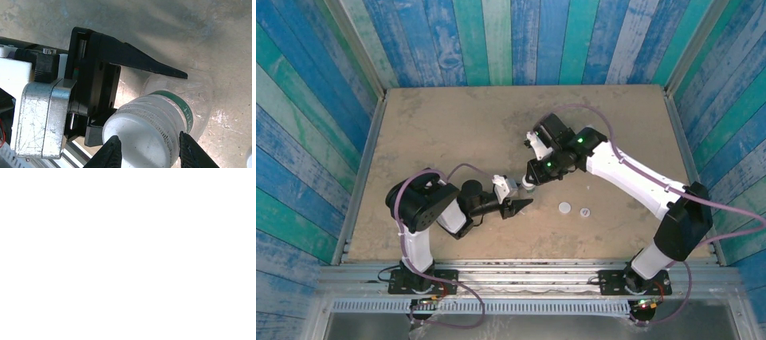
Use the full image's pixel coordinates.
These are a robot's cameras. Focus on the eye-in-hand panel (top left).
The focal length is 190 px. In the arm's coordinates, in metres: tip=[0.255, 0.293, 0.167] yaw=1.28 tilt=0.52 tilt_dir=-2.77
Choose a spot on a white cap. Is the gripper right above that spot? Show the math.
White cap: pixel (138, 150)
Spot straight below the gripper: (150, 144)
Error right in the picture ≈ -0.003 m
Error up in the picture ≈ -0.001 m
Picture right, in the arm's axes = (cos(yaw), sin(yaw)) = (cos(1.28), sin(1.28)) = (0.287, 0.958)
Picture up, in the arm's axes = (-sin(yaw), cos(yaw)) = (-0.958, 0.287)
Move = error right × picture right + error up × picture up = -0.003 × (0.287, 0.958) + (-0.001) × (-0.958, 0.287) = (0.000, -0.003) m
Target = tip + move = (0.255, 0.293) + (0.000, -0.003) = (0.255, 0.290) m
Length of the move = √(0.000² + (-0.003)²) = 0.003 m
Lined up (within 0.02 m)? 0.003 < 0.02, so yes
